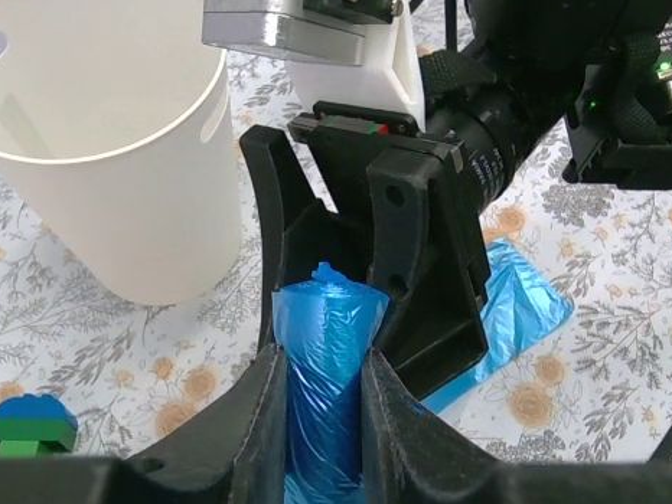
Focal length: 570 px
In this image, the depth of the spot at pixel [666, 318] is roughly 568 mm.
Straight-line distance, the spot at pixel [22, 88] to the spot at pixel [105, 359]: 245 mm.
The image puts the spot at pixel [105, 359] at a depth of 527 mm.
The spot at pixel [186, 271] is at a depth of 510 mm.
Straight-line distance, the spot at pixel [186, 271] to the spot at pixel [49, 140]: 166 mm.
